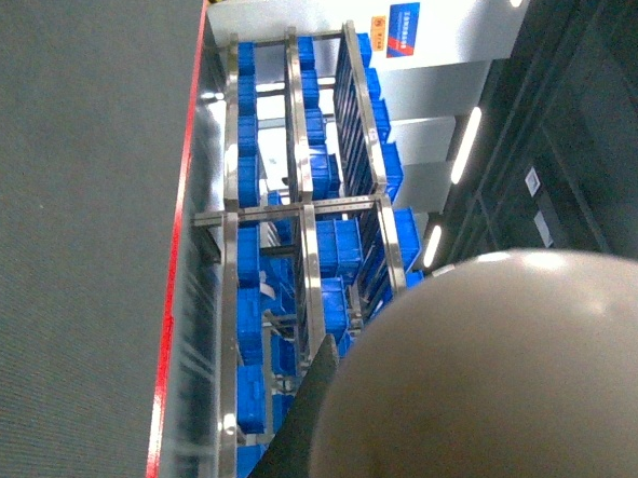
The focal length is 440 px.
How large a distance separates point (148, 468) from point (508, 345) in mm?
473

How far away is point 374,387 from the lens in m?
0.074

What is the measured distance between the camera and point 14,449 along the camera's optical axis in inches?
10.17

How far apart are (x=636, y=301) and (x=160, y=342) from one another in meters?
0.500

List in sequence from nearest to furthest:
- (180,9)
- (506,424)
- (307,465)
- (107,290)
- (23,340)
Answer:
(506,424), (307,465), (23,340), (107,290), (180,9)

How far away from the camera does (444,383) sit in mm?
67

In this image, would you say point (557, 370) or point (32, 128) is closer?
point (557, 370)

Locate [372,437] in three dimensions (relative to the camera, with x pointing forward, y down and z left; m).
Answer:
(0.070, 0.033, -0.009)

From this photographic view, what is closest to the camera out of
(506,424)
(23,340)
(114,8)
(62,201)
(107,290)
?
(506,424)

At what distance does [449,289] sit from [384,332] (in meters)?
0.014

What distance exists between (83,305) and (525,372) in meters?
0.362

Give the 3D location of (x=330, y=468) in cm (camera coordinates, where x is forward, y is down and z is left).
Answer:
(7.6, 4.1, -0.2)

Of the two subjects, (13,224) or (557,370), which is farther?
(13,224)

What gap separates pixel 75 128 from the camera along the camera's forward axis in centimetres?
36.0

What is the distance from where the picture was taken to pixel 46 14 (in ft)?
1.108

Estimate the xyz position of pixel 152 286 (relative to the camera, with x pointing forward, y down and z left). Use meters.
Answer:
(0.491, 0.054, 0.188)

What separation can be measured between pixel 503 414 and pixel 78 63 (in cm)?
43.2

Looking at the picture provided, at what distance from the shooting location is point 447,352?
0.069m

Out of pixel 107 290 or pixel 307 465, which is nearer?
pixel 307 465

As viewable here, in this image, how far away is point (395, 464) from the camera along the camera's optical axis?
6.6cm

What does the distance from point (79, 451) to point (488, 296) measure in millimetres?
358

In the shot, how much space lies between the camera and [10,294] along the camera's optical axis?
0.267 m

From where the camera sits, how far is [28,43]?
31.1 centimetres
